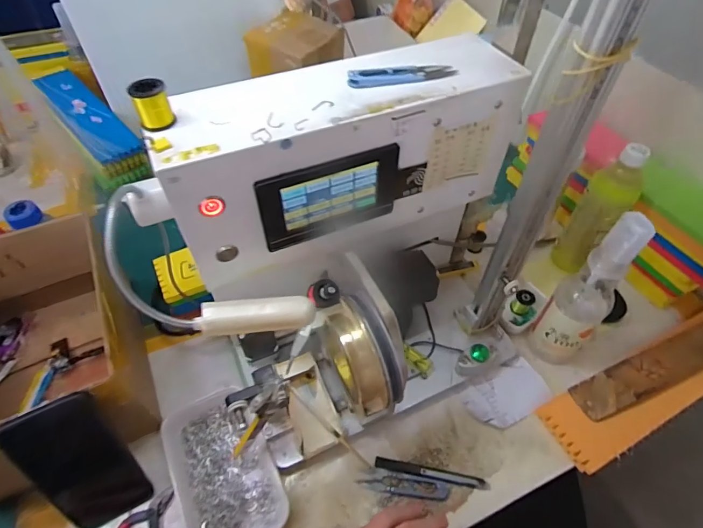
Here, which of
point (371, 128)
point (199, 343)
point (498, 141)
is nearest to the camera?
point (371, 128)

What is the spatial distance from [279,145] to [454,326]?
1.227ft

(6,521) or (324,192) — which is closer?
(324,192)

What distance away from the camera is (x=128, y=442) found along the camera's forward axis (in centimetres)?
46.0

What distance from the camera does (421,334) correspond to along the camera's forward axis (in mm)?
579

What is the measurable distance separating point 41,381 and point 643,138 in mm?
901

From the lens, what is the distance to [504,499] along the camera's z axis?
0.47 meters

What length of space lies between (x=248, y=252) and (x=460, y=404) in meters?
0.33

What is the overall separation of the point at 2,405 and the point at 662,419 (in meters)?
0.82

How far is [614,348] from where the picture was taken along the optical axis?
0.58 m

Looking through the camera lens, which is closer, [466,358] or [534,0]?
[534,0]

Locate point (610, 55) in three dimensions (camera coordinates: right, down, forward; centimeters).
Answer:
(18.3, -14.7, 29.7)

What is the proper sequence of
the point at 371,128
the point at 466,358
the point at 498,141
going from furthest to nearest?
the point at 466,358 → the point at 498,141 → the point at 371,128

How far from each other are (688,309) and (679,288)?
7.2 cm

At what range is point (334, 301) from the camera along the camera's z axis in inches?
16.00

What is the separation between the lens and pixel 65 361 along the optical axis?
22.55 inches

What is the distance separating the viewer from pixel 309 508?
456mm

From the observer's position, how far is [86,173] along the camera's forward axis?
0.90 meters

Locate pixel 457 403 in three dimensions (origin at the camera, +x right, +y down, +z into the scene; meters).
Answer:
(0.135, 0.179, 0.539)

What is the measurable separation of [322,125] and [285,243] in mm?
127

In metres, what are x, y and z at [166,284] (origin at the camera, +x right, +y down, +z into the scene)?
(-0.248, 0.028, 0.565)

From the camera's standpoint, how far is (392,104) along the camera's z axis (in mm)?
358

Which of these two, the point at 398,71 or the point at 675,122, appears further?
the point at 675,122
